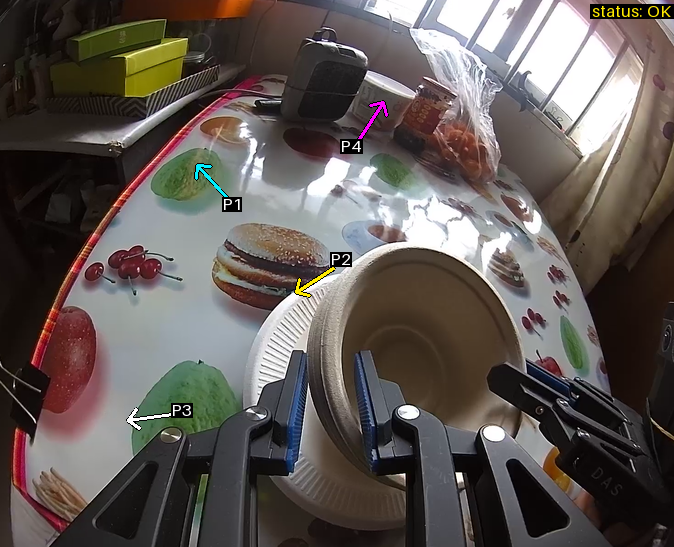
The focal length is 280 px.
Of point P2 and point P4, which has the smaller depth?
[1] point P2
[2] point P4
[1] point P2
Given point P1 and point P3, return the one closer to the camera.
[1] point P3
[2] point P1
[1] point P3
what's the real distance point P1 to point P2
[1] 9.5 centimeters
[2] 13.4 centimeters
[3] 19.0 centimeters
[3] 19.0 centimeters
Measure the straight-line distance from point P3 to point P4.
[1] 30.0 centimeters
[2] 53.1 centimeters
[2] 53.1 centimeters
